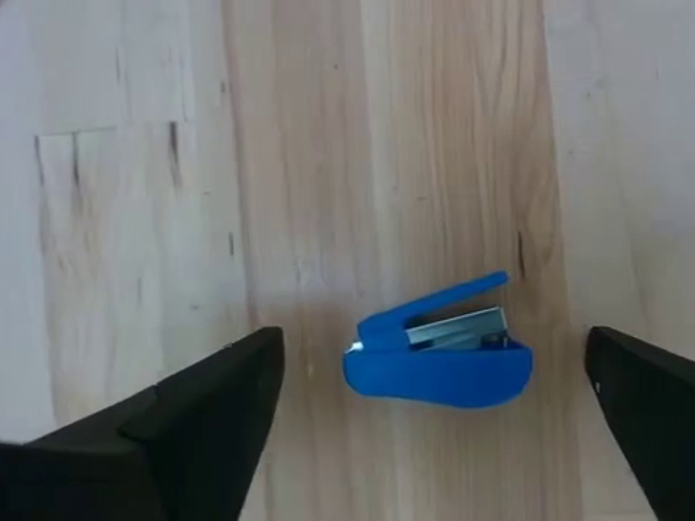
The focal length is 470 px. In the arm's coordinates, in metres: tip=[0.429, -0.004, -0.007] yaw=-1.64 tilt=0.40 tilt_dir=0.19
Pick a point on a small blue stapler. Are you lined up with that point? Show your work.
Small blue stapler: pixel (437, 356)
Spot straight below the gripper: (440, 346)
Gap right in the picture: about 0.000 m
Gap up in the picture: about 0.000 m
Picture right, in the arm's axes = (cos(yaw), sin(yaw)) = (cos(-1.64), sin(-1.64)) = (-0.069, -0.998)
Picture up, in the arm's axes = (-sin(yaw), cos(yaw)) = (0.998, -0.069)
Move = gap right * picture right + gap up * picture up = 0.000 * (-0.069, -0.998) + 0.000 * (0.998, -0.069) = (0.000, 0.000) m
New position = tip + move = (0.429, -0.004) + (0.000, 0.000) = (0.429, -0.004) m
Distance to move = sqrt(0.000^2 + 0.000^2) = 0.000 m
Lined up (within 0.02 m)? 0.000 < 0.02, so yes
